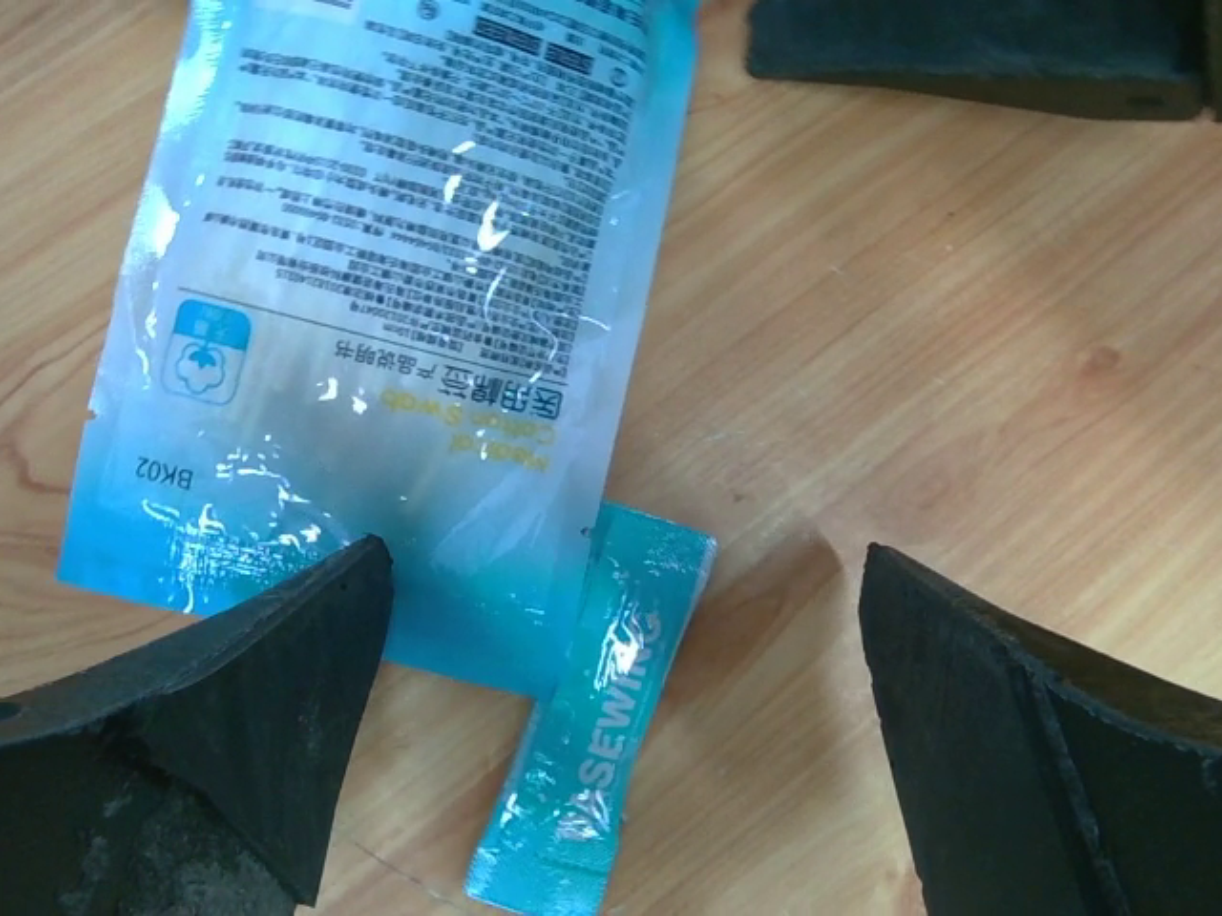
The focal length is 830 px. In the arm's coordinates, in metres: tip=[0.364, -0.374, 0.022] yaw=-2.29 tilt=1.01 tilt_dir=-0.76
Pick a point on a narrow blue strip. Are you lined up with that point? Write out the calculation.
Narrow blue strip: at (550, 844)
Where the gripper would land if lowered straight down: (620, 562)
Error right in the image ≈ -0.012 m
Error up in the image ≈ -0.050 m
Image right, in the arm's axes = (cos(yaw), sin(yaw)) = (cos(-2.29), sin(-2.29)) = (-0.659, -0.752)
Image up, in the arm's axes = (-sin(yaw), cos(yaw)) = (0.752, -0.659)
Move = error right × image right + error up × image up = -0.012 × (-0.659, -0.752) + (-0.050) × (0.752, -0.659) = (-0.030, 0.042) m
New position = tip + move = (0.364, -0.374) + (-0.030, 0.042) = (0.334, -0.332) m
Distance to move = √((-0.030)² + 0.042²) = 0.052 m
Lined up (within 0.02 m)? 0.052 ≥ 0.02, so no
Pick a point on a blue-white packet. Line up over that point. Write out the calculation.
Blue-white packet: at (363, 371)
Where the gripper would land if lowered straight down: (620, 562)
Error right in the image ≈ -0.046 m
Error up in the image ≈ 0.033 m
Image right, in the arm's axes = (cos(yaw), sin(yaw)) = (cos(-2.29), sin(-2.29)) = (-0.659, -0.752)
Image up, in the arm's axes = (-sin(yaw), cos(yaw)) = (0.752, -0.659)
Move = error right × image right + error up × image up = -0.046 × (-0.659, -0.752) + 0.033 × (0.752, -0.659) = (0.055, 0.013) m
New position = tip + move = (0.364, -0.374) + (0.055, 0.013) = (0.419, -0.361) m
Distance to move = √(0.055² + 0.013²) = 0.057 m
Lined up before moving (within 0.02 m)? 0.057 ≥ 0.02, so no
